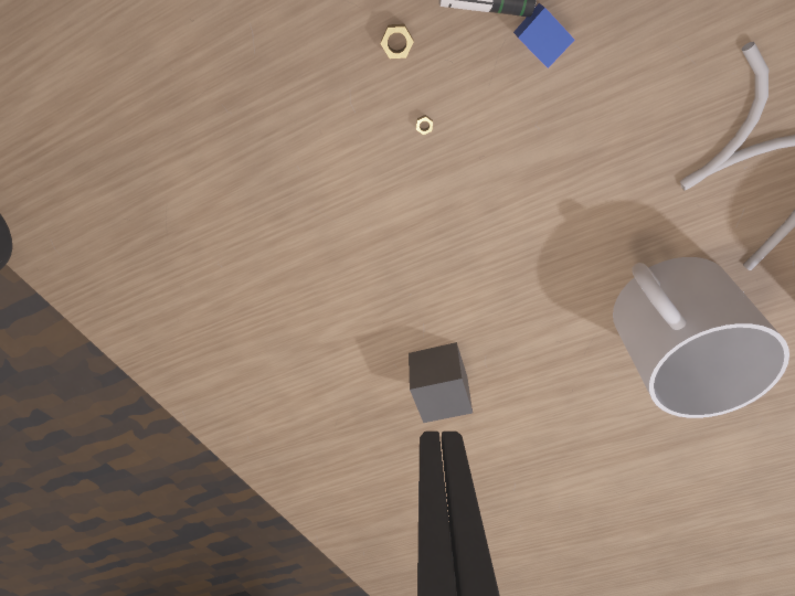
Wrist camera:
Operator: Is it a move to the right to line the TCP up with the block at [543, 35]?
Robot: Yes.
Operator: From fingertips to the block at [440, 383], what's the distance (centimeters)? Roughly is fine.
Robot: 28 cm.
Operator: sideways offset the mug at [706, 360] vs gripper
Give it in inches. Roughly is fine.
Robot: Right: 9 in.
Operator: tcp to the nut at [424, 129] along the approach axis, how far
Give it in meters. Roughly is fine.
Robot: 0.24 m.
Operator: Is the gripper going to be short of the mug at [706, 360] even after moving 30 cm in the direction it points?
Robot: No.
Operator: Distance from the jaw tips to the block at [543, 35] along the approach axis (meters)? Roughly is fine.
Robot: 0.23 m.
